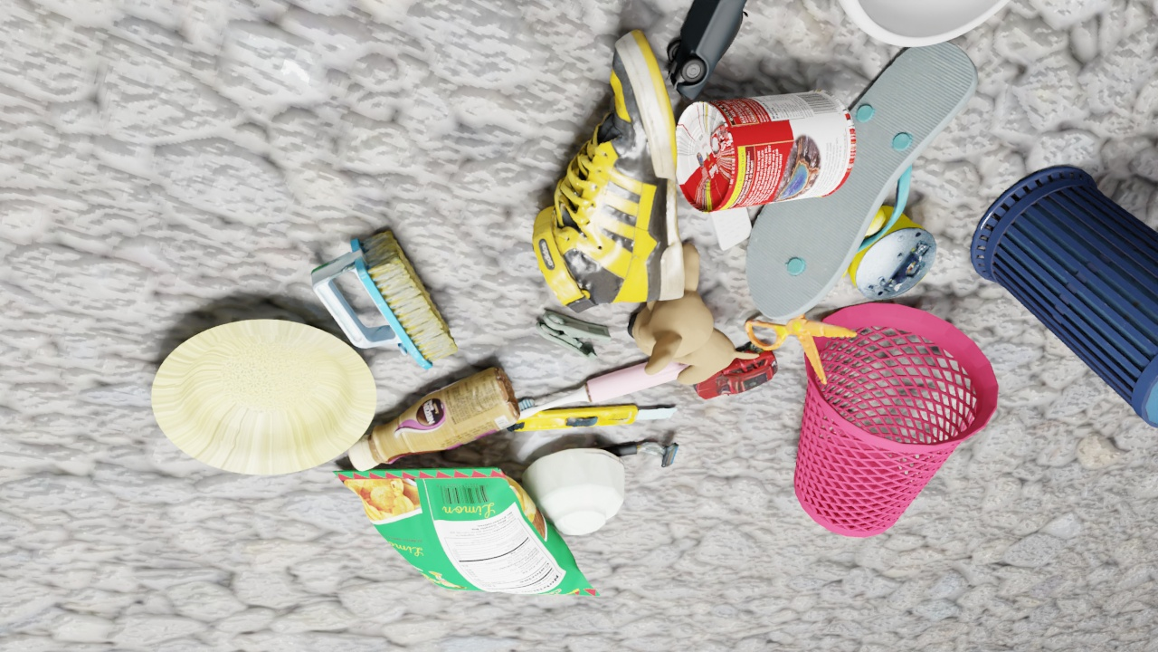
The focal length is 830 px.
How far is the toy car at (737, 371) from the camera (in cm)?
87.9
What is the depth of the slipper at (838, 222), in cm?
73.2
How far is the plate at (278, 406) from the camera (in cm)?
74.3
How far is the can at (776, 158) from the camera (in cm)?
66.6
